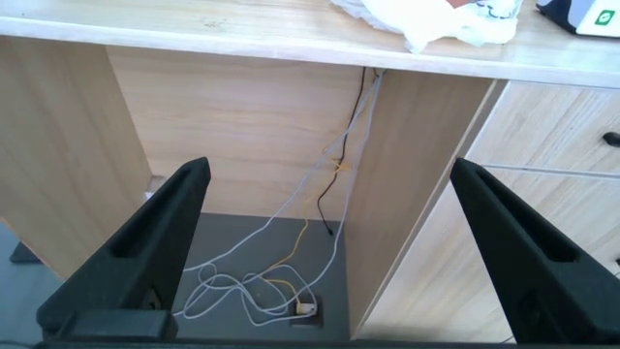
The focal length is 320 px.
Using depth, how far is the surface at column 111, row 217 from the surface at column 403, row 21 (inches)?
~38.1 inches

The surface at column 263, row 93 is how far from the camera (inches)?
~37.3 inches

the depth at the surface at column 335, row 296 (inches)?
~46.4 inches

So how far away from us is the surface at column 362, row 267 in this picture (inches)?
~38.2 inches

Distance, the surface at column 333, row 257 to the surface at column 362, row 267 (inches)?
~12.0 inches

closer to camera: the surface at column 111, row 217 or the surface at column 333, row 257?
the surface at column 111, row 217

